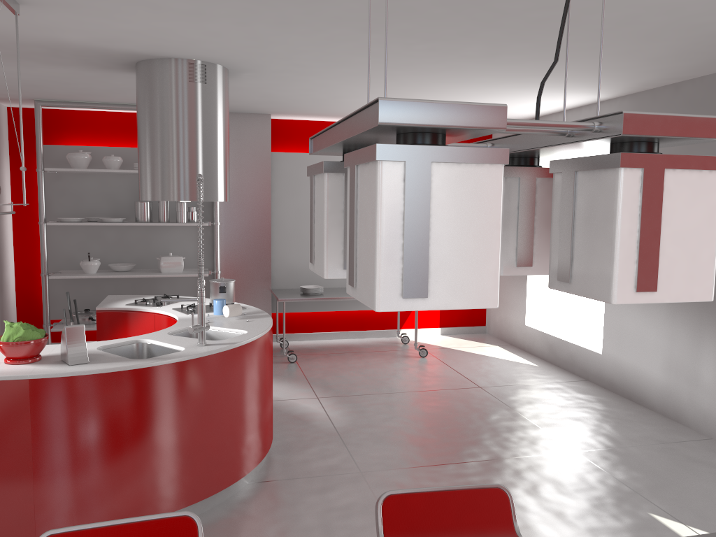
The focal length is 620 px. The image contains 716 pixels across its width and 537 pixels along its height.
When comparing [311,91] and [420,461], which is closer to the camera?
[420,461]

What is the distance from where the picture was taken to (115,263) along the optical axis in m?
6.57

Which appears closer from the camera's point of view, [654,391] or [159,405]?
[159,405]

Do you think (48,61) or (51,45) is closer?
(51,45)

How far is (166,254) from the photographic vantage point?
21.9 feet

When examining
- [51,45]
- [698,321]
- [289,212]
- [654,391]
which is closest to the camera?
[51,45]

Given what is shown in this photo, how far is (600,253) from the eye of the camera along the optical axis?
52 cm

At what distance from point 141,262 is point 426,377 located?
128 inches

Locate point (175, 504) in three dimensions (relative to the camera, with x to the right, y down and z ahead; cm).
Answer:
(-92, 119, 313)

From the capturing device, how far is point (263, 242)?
685 centimetres

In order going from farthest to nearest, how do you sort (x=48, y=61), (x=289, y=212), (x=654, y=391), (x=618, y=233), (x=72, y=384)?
(x=289, y=212) > (x=654, y=391) > (x=48, y=61) > (x=72, y=384) > (x=618, y=233)

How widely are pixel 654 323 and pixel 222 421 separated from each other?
3.57m

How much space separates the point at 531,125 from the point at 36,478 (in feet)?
9.82

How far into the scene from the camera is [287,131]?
7.15 metres

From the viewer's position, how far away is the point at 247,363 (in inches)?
138

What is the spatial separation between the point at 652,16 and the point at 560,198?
307 cm

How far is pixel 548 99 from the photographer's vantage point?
5583 millimetres

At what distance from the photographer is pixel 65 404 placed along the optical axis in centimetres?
280

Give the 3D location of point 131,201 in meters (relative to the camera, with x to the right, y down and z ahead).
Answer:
(-2.39, -0.71, 6.54)

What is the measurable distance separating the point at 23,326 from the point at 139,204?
3.42 m

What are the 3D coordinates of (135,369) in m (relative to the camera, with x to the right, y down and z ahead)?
(-1.05, 0.48, 2.93)

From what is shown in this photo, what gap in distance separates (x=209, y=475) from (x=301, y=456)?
90 centimetres

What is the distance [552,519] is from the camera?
3.28 metres
